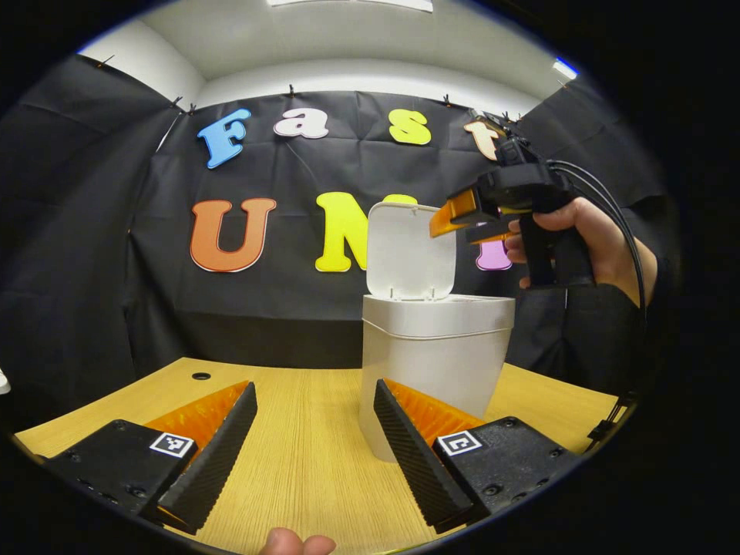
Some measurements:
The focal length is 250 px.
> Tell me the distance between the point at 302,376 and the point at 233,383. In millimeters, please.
About 196mm
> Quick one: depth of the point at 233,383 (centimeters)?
About 48cm
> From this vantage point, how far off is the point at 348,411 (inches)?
About 18in
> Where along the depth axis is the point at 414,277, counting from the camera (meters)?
About 0.46m
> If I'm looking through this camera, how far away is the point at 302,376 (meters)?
About 0.61m
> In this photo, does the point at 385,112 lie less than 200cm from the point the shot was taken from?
Yes
